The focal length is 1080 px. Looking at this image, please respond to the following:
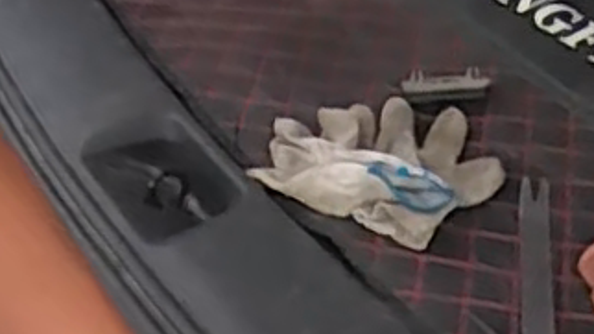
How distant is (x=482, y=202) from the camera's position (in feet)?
2.835

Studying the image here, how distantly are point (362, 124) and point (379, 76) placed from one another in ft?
0.343

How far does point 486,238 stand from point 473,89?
0.541 ft

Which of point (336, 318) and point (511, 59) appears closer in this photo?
point (336, 318)

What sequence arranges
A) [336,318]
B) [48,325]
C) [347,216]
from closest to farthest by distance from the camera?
[48,325] → [336,318] → [347,216]

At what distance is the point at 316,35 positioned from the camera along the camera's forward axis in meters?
1.065

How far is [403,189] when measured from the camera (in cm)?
82.8

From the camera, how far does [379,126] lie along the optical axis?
920 millimetres

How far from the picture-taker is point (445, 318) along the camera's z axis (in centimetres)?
78.5

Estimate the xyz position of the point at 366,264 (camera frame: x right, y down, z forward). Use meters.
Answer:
(0.052, 0.074, 0.821)

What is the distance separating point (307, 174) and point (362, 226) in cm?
6.5

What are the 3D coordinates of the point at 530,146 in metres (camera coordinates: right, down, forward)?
(0.195, -0.017, 0.917)

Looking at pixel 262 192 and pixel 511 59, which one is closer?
pixel 262 192

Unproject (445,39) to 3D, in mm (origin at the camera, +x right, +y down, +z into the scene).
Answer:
(140, -120, 1033)

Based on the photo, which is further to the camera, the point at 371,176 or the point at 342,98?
the point at 342,98

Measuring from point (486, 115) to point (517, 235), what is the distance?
5.53 inches

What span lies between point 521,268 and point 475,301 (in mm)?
50

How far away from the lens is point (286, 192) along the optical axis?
2.876 ft

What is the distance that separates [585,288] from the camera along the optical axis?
798 millimetres

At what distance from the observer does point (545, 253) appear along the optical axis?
832mm

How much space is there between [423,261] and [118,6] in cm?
45.4

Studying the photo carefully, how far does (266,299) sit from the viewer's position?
77.8 cm

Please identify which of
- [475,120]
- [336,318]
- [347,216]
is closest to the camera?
[336,318]
